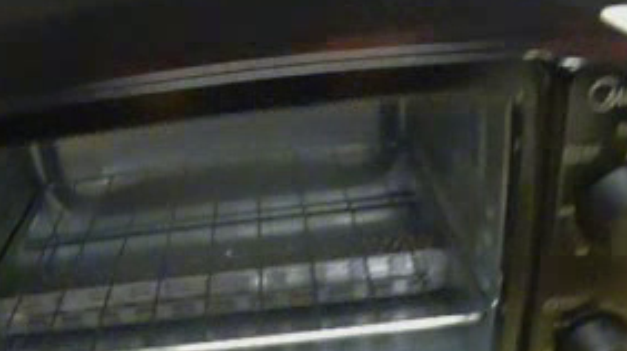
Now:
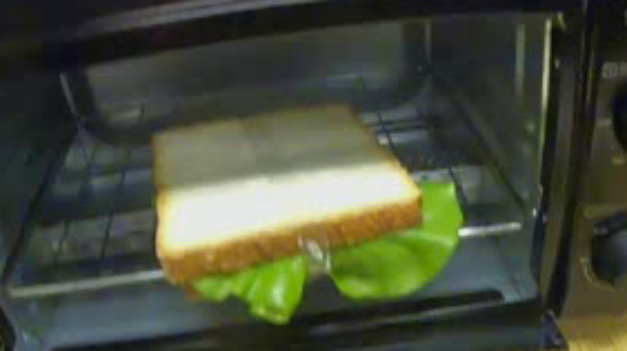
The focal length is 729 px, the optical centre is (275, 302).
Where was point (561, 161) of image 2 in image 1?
[521, 249]
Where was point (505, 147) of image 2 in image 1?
[468, 232]
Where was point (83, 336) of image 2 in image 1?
out of view
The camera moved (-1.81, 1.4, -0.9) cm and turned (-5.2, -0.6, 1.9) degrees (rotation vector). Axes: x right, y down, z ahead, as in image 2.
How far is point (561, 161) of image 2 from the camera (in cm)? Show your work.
In image 1: (521, 249)
Lens distortion: too large to triangulate
Depth ≈ 25.9 cm
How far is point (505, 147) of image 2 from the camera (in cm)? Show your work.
In image 1: (468, 232)
Lens distortion: too large to triangulate
Depth ≈ 31.5 cm
